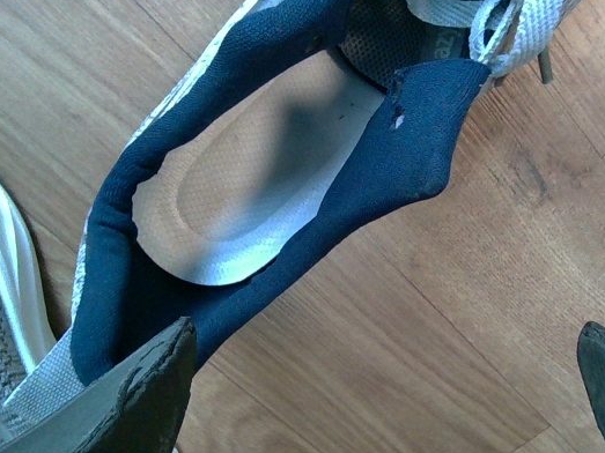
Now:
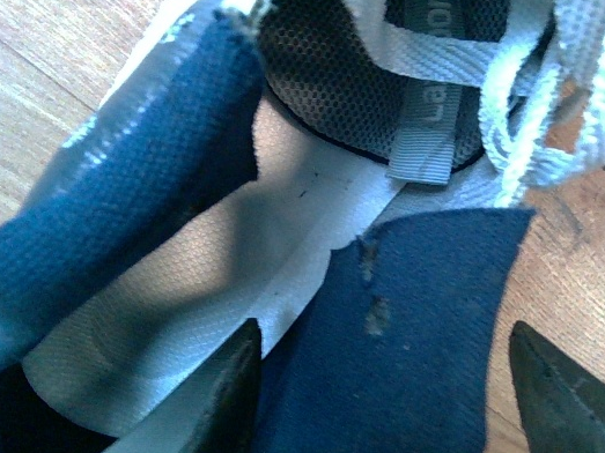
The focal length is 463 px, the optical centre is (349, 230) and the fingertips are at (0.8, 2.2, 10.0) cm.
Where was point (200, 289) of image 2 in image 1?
[253, 178]
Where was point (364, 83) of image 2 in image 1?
[398, 37]
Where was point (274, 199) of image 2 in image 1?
[319, 118]
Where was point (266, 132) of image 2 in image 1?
[320, 69]
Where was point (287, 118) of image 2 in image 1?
[337, 61]
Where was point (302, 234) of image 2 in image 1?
[337, 147]
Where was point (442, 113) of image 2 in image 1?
[449, 54]
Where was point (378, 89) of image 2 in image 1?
[407, 42]
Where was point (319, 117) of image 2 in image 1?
[361, 59]
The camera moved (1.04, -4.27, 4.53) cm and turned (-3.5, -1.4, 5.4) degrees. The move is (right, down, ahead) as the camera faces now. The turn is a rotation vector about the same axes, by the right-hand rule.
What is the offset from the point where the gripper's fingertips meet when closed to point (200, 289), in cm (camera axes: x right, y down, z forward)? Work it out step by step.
Match in image 1: (253, 178)
Lens distortion: small
Corrected for the turn = (253, 178) rotated by (3.5, 1.4, -5.4) degrees = (258, 158)
Disparity in y = 158 - 289 = -131 px
Pixels from centre = 158 - 230 = -72 px
Depth = (focal length · move down - pixels from centre · move ahead) / disparity = (463 · (-4.27) - (-72) · 4.53) / (-131) = (-1977.01 - (-326.16)) / (-131) = -1650.85 / (-131) = 12.6 cm
Right of the camera = (x - centre x) · depth / focal length = (200 - 349) · 12.6 / 463 = -4.1 cm
Down from the camera = (y - centre y) · depth / focal length = (289 - 230) · 12.6 / 463 = 1.6 cm
From the fingertips = (right, down, depth) - fingertips = (-4.1, 1.6, 12.6) - (0.8, 2.2, 10.0) = (-4.9, -0.6, 2.6) cm
Between the fingers? no
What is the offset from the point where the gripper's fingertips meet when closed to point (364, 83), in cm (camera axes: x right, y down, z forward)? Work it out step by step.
Match in image 1: (398, 37)
Lens distortion: small
Corrected for the turn = (398, 37) rotated by (3.5, 1.4, -5.4) degrees = (391, -2)
Disparity in y = -2 - 83 = -85 px
Pixels from centre = -2 - 230 = -232 px
Depth = (focal length · move down - pixels from centre · move ahead) / disparity = (463 · (-4.27) - (-232) · 4.53) / (-85) = (-1977.01 - (-1050.96)) / (-85) = -926.05 / (-85) = 10.9 cm
Right of the camera = (x - centre x) · depth / focal length = (364 - 349) · 10.9 / 463 = 0.4 cm
Down from the camera = (y - centre y) · depth / focal length = (83 - 230) · 10.9 / 463 = -3.5 cm
From the fingertips = (right, down, depth) - fingertips = (0.4, -3.5, 10.9) - (0.8, 2.2, 10.0) = (-0.4, -5.7, 0.9) cm
Between the fingers? no
